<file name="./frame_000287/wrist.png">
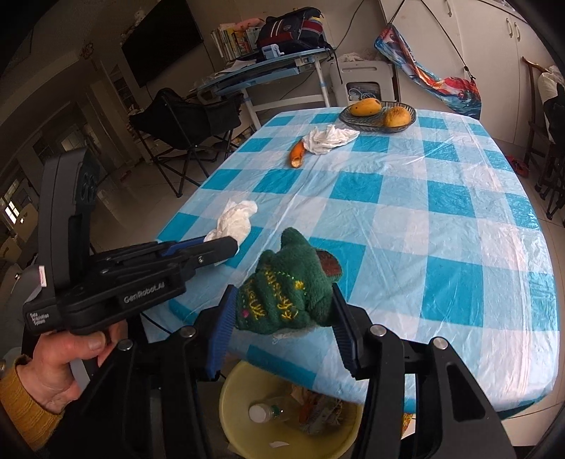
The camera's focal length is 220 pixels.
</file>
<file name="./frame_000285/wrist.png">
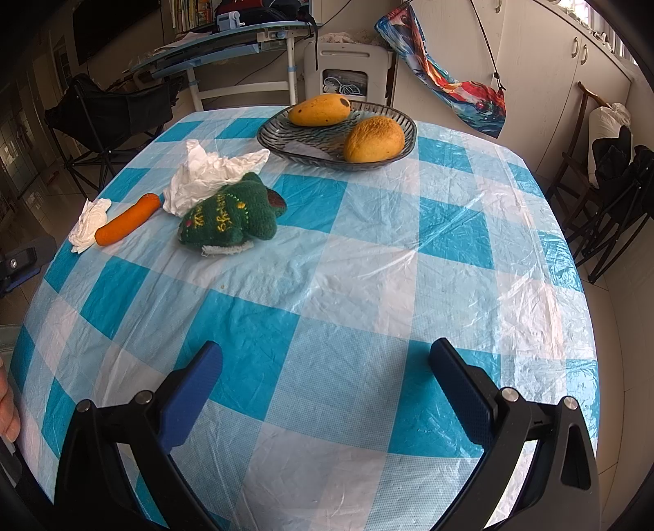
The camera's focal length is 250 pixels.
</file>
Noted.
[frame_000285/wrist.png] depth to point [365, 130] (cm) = 17.8
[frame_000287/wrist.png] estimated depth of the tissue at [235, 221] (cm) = 18.4
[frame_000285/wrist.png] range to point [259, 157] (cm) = 16.4
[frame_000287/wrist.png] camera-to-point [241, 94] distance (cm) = 102.4
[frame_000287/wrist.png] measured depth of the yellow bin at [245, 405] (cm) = 29.9
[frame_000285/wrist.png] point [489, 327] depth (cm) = 11.4
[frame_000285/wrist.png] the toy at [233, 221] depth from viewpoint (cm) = 13.2
